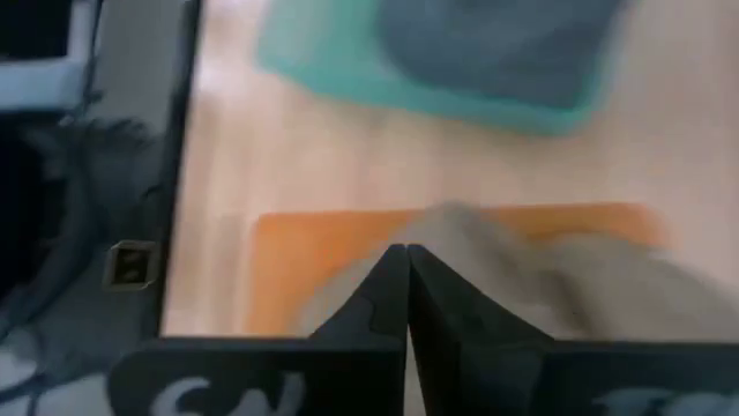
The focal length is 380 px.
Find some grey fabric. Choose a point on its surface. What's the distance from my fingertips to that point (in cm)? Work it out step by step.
Where the fingertips would meet: at (403, 270), depth ≈ 10.9 cm
Grey fabric: at (499, 47), depth ≈ 29.4 cm
Ahead = object depth - fingertip depth = 29.4 - 10.9 = 18.5 cm
Right of the fingertips ≈ 9.4 cm
Down from the fingertips ≈ -14.4 cm
Distance = sqrt(ahead^2 + right^2 + down^2) = sqrt(18.5^2 + 9.4^2 + (-14.4)^2) = 25.3 cm
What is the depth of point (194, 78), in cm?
42.9
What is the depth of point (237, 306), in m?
0.355
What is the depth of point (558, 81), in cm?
26.5
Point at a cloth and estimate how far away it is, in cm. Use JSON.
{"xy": [661, 304], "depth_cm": 19.6}
